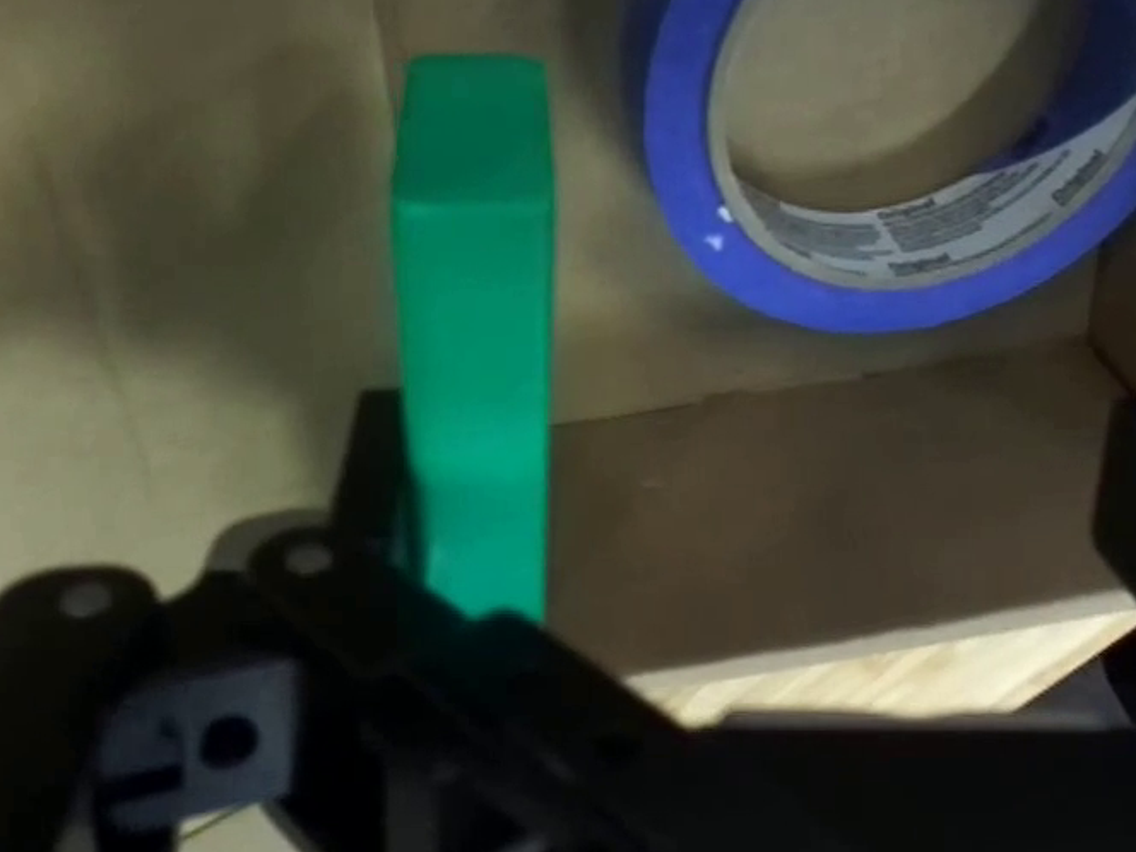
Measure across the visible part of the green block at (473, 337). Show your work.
Real size ≈ 1.6 cm
Endpoints: (395, 336), (551, 339)
Size in pixels = √((551 − 395)² + (339 − 336)²) = 156 px
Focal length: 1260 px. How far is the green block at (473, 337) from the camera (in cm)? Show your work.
Distance = focal length × real size ÷ size in pixels = 1260 × 1.6 ÷ 156 = 12.9 cm
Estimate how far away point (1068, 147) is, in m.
0.237
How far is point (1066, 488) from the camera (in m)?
0.251
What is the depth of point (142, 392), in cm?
15.7
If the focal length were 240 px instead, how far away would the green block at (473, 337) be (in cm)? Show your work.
Distance = focal length × real size ÷ size in pixels = 240 × 1.6 ÷ 156 = 2.5 cm
